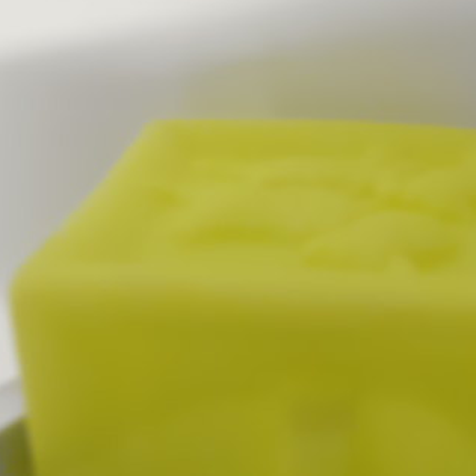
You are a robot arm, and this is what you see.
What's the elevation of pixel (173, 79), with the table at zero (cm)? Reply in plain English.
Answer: Measured up from the table, pixel (173, 79) is at 0.0 cm.
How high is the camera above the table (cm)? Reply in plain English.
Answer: The lens's height over the table is 11.8 cm.
